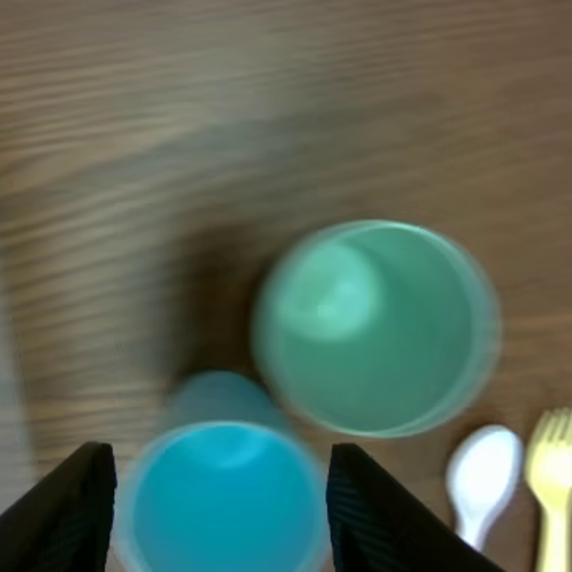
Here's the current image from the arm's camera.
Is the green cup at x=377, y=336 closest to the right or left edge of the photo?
right
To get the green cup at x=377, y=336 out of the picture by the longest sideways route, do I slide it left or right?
left
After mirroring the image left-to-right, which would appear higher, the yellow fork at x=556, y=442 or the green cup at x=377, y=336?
the green cup
